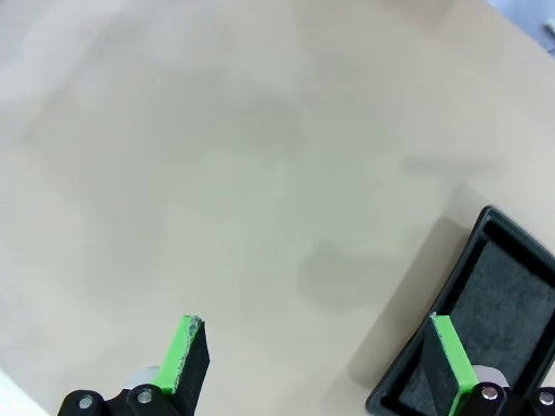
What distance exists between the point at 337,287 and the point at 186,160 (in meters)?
0.160

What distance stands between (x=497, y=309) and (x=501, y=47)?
260 millimetres

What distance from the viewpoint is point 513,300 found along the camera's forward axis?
0.284m

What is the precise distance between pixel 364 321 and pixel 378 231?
0.073 meters

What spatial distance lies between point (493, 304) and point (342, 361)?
13.6 centimetres

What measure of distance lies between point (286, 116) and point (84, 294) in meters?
0.229

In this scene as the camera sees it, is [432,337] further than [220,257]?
No

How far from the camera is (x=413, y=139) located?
31.5cm

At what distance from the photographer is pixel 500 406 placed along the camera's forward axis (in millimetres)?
78

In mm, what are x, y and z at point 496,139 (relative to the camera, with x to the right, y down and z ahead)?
(199, -64, 314)

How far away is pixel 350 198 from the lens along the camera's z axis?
309 millimetres

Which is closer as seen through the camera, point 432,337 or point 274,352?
point 432,337

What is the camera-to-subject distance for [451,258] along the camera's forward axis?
302 mm

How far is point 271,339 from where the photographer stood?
0.295 meters

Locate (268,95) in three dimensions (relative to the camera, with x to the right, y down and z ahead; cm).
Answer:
(-0.9, -9.5, 32.0)

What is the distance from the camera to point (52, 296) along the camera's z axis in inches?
11.80

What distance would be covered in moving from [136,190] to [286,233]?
0.130m

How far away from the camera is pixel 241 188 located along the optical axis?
0.310m

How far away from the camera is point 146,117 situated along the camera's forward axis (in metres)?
0.319

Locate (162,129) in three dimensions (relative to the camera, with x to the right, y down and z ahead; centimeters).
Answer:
(-9.8, -6.7, 31.7)

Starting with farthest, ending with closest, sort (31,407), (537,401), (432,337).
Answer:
(31,407) → (432,337) → (537,401)

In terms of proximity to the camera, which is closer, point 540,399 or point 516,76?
point 540,399

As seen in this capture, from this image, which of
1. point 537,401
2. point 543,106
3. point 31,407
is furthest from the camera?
point 543,106
